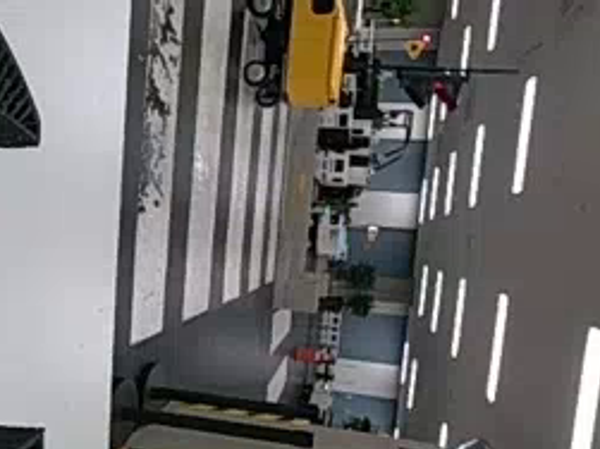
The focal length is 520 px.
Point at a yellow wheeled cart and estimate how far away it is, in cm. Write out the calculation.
Location: (316, 53)
Edge pixels: (264, 51), (343, 55)
Apparent size = √((343 − 264)² + (55 − 51)²) = 79 px
Real size ≈ 60.8 cm
Distance = focal length × real size / apparent size = 520 × 60.8 / 79 = 400.2 cm
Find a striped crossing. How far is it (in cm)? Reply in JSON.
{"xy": [197, 228], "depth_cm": 323.7}
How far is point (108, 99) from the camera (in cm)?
50.6
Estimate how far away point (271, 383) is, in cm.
710.6
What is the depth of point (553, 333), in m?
4.389
